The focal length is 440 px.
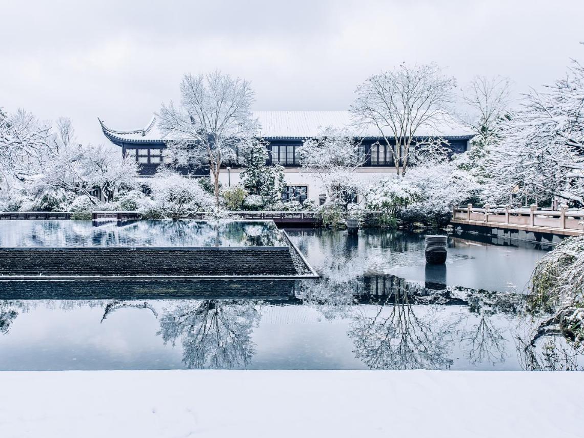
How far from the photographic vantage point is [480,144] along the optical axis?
93.1 ft

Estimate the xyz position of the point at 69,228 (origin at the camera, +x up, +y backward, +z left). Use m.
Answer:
(-0.39, -17.89, 9.18)

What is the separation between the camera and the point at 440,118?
34943 mm

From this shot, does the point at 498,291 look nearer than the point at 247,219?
Yes

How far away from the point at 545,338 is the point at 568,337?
0.90 feet

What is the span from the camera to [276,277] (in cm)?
973

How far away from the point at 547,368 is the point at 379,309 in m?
2.83

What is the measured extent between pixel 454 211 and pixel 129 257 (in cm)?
2026

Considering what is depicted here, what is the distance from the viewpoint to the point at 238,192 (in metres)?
27.2

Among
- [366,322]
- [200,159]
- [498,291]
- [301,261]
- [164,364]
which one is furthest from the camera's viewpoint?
[200,159]

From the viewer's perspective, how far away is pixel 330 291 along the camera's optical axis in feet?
28.5

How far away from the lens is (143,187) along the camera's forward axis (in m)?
31.6

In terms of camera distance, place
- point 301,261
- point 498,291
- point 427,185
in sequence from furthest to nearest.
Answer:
point 427,185
point 301,261
point 498,291

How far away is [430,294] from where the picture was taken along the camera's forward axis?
8516 mm

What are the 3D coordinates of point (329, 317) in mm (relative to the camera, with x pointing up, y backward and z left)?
(-1540, -6893, -581)

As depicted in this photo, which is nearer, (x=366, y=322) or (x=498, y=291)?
(x=366, y=322)

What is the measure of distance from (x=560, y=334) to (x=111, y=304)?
6.95 meters

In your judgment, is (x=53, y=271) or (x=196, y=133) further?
(x=196, y=133)

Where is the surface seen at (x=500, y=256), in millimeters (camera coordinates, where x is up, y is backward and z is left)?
(-1169, -14063, -6553)

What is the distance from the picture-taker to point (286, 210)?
28.0 meters

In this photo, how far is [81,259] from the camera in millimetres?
10041

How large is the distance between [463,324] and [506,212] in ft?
49.9

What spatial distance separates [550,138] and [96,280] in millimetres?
9207
